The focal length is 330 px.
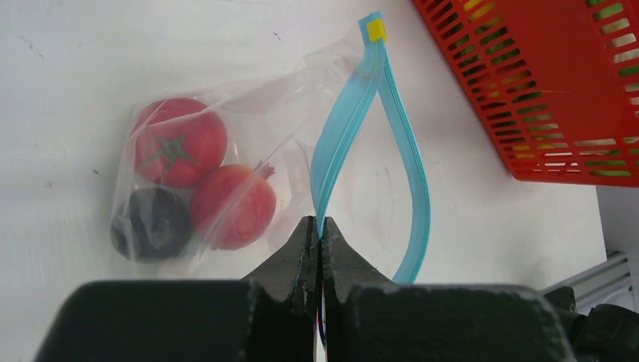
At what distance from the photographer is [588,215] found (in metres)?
0.62

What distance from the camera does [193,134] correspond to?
31.7 centimetres

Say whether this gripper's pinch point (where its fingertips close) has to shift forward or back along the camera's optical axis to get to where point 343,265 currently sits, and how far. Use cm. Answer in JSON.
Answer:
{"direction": "back", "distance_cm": 6.1}

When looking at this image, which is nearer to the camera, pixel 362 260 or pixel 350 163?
pixel 362 260

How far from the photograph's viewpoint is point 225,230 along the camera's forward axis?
0.32m

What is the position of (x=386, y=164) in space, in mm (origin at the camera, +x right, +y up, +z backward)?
(83, 26, -434)

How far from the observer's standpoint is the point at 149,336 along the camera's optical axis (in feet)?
0.10

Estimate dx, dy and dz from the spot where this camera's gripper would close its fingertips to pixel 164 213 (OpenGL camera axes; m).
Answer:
(-0.150, -0.009, -0.161)

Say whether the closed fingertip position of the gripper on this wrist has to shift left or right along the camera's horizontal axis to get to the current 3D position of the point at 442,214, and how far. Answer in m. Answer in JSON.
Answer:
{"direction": "right", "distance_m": 0.171}

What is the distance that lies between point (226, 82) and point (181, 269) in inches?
7.88

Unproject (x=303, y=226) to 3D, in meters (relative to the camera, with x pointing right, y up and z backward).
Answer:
(-0.008, -0.016, -0.126)

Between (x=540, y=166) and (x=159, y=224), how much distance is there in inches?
20.06

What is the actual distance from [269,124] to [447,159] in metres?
0.27

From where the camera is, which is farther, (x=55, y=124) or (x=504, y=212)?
(x=504, y=212)

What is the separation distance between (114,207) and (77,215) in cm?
2.9

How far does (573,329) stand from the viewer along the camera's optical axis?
475 mm

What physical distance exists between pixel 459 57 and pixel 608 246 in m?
0.57

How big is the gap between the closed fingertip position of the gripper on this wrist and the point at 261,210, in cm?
18.7

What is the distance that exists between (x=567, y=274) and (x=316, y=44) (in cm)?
58.8

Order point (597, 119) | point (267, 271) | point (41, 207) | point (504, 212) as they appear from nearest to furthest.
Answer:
point (267, 271) → point (41, 207) → point (597, 119) → point (504, 212)

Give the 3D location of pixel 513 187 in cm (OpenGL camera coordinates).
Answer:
(31.3, -0.4, -53.5)

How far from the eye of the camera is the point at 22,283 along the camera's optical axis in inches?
10.75

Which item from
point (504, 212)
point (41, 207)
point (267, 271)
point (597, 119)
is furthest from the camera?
point (504, 212)

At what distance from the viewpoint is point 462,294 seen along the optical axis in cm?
3.3

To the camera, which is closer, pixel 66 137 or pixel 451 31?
pixel 66 137

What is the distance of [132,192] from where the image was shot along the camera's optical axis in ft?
0.99

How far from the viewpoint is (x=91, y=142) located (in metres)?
0.30
